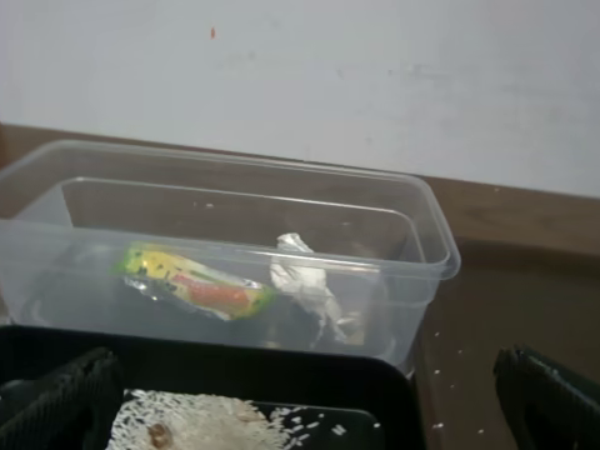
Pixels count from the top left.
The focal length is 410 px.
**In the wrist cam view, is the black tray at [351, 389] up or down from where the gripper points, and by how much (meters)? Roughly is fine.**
0.14 down

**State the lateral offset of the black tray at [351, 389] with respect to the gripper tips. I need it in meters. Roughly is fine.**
0.03 right

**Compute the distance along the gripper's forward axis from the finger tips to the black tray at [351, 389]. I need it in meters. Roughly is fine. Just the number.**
0.12

